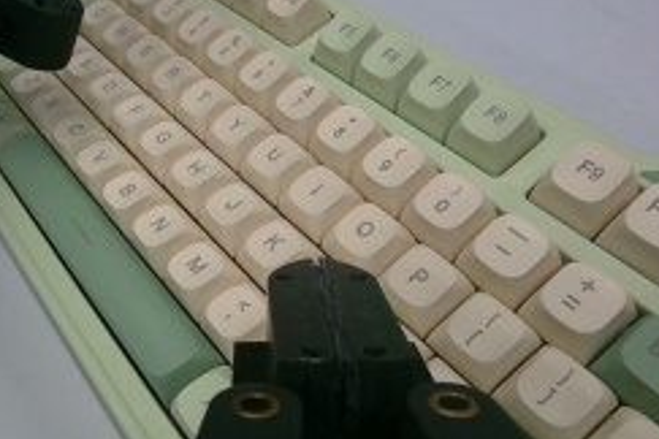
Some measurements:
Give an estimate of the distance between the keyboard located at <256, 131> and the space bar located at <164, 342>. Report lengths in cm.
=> Looks like 7.0 centimeters.
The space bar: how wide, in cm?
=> Around 1.7 centimeters, I'd say.
